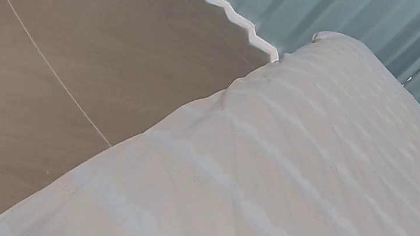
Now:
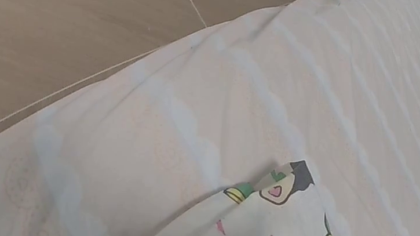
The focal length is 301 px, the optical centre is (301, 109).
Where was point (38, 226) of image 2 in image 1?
moved
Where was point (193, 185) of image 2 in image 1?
moved
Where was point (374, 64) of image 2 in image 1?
[282, 181]
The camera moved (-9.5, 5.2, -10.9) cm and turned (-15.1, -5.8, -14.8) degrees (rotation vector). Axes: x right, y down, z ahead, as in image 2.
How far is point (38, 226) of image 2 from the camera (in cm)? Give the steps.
Same point in image 1: it moved, so can't triangulate
Depth by eye ≈ 10.1 cm
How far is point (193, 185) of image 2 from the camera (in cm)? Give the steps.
Same point in image 1: it moved, so can't triangulate
Depth by eye ≈ 16.1 cm
